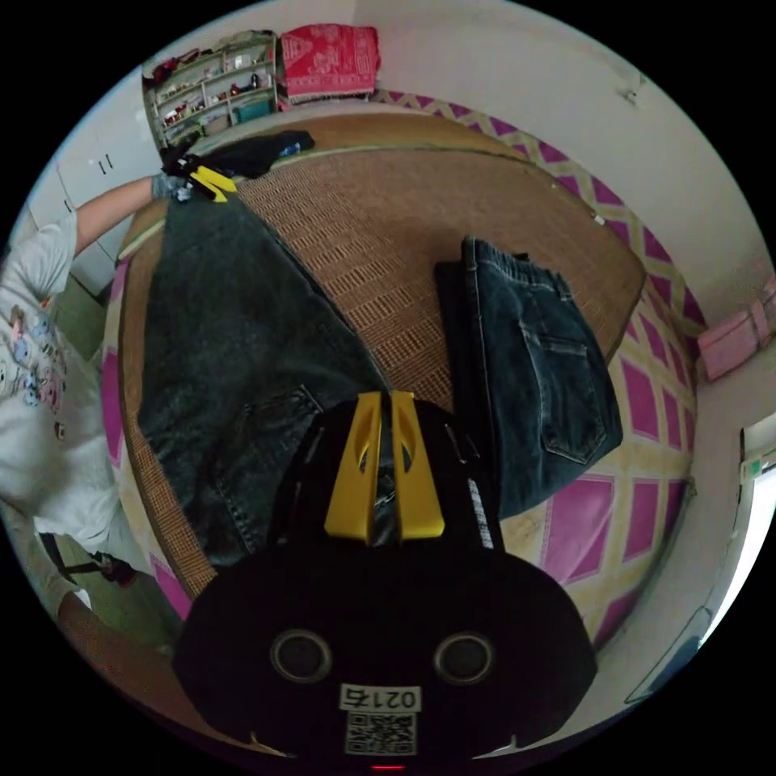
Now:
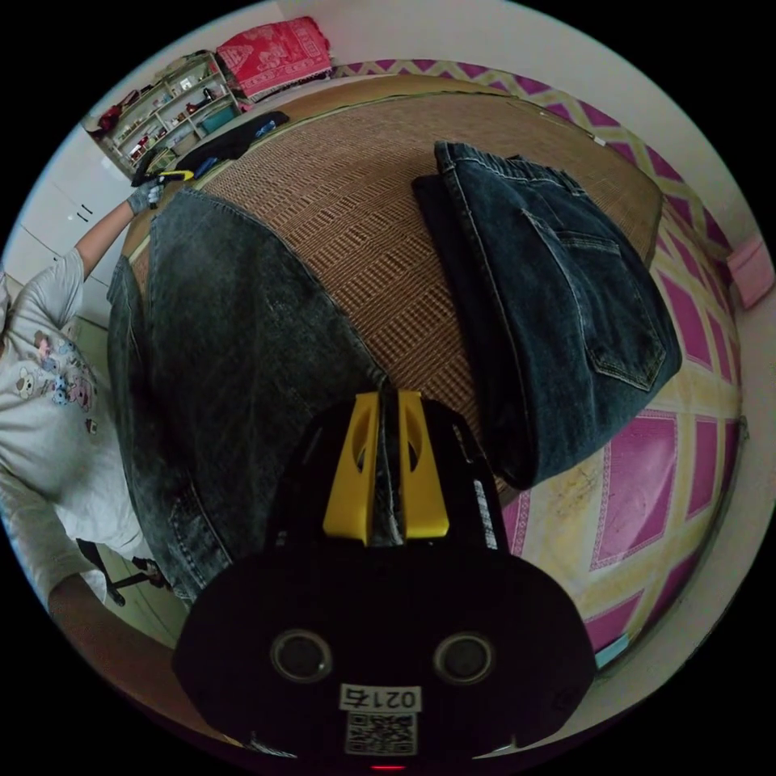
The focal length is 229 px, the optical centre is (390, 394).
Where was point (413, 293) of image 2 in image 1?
[423, 371]
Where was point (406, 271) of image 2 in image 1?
[420, 350]
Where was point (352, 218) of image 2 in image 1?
[380, 286]
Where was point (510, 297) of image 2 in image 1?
[496, 395]
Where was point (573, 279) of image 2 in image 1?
[543, 380]
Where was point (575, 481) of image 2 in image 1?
[523, 523]
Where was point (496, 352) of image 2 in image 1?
[480, 430]
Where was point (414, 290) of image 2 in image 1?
[424, 368]
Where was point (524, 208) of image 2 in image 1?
[520, 318]
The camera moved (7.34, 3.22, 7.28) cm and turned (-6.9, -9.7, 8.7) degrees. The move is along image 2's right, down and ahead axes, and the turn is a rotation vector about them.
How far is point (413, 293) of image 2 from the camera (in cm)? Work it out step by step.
Match in image 1: (423, 371)
Lens distortion: small
Without the rotation = (423, 371) rotated by (6.9, 9.7, -8.7) degrees = (459, 333)
Parallax in x = 459 - 413 = 46 px
Pixels from centre = 459 - 390 = 69 px
Depth = (focal length * move right - pixels from centre * move ahead) / parallax = (229 * 7.34 - 69 * 7.28) / 46 = (1680.86 - 502.32) / 46 = 1178.54 / 46 = 25.6 cm
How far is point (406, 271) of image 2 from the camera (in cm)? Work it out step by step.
Match in image 1: (420, 350)
Lens distortion: too large to triangulate
Depth by eye: about 26.8 cm
